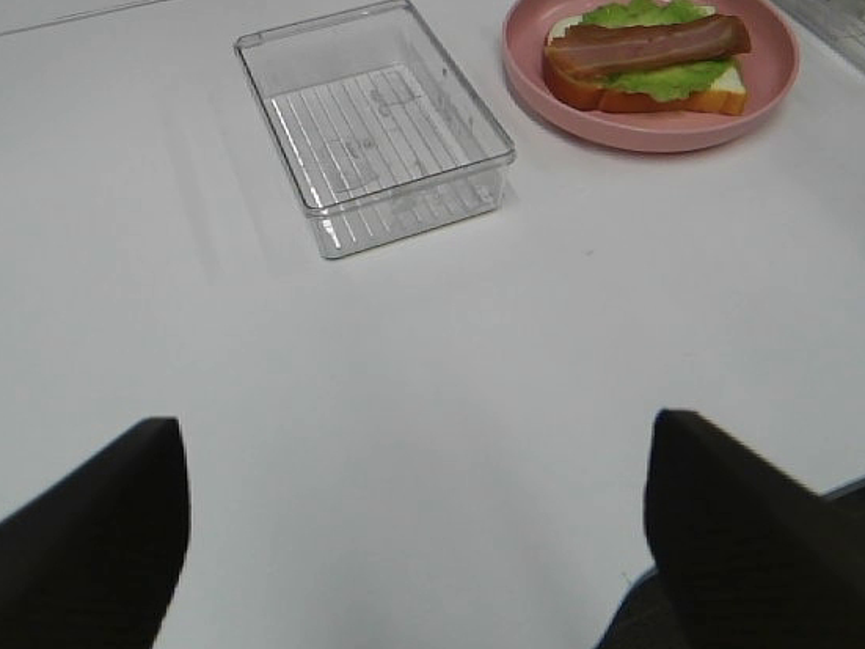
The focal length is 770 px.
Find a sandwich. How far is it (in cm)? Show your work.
Location: (639, 55)
Edges: (543, 53), (735, 56)
Apparent size = √((735 - 543)² + (56 - 53)²) = 192 px
Physical size ≈ 13.5 cm
Depth = focal length × physical size / apparent size = 770 × 13.5 / 192 = 54.1 cm
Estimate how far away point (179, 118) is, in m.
0.569
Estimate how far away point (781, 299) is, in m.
0.447
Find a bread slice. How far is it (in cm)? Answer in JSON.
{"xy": [726, 95], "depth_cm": 53.3}
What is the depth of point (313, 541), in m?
0.362
